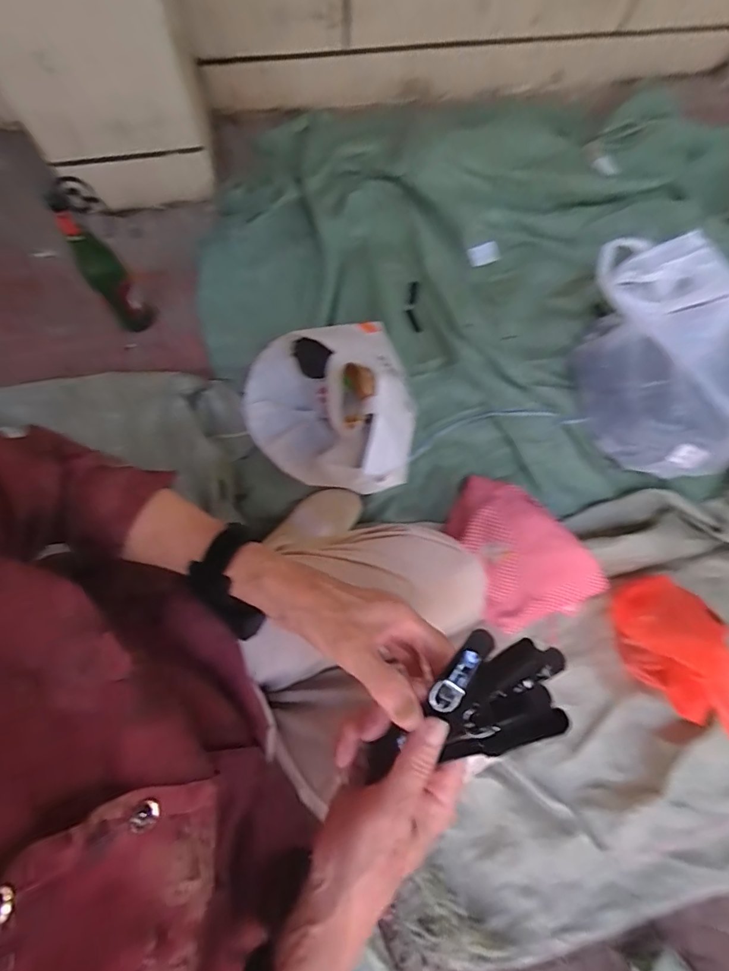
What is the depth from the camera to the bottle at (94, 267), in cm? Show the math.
Edge pixels: (46, 195), (147, 330)
True size across the view ≈ 29.6 cm
Size in the image = √((147 - 46)² + (330 - 195)²) = 169 px
Focal length ≈ 450 px
Depth = focal length · true size / size in the image = 450 · 29.6 / 169 = 78.8 cm
